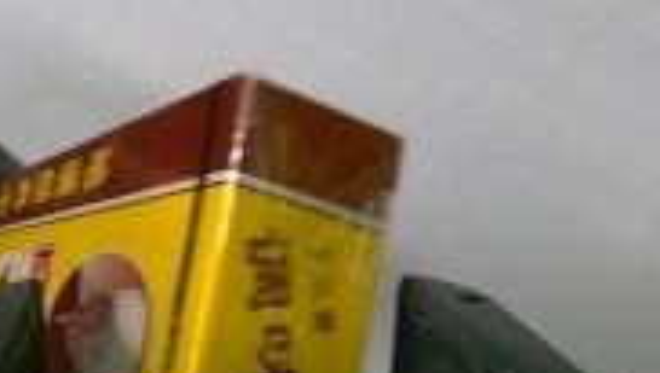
Prompt: Guess how far pixel (368,153) is from the lens. (in millimeters)
Response: 99

Prompt: At what distance from the camera does pixel (636,186) appear? (in millimeters)
Response: 255

Prompt: Pixel (353,222) closer than 51mm to the lens? True or false?
Response: false

Prompt: what is distance of pixel (618,298) to the camera
(in millimeters)
Response: 244

Prompt: Tell me: pixel (339,367) or pixel (592,186), which is nearer the camera?
Response: pixel (339,367)

Prompt: Estimate the true distance between pixel (339,367) and pixel (618,298). (in millimeters)
Response: 171

Prompt: Pixel (480,175) — depth? (in millimeters)
Response: 267

Prompt: Estimate the true distance between pixel (592,186) and pixel (636,186). (in millimeters)
Response: 11

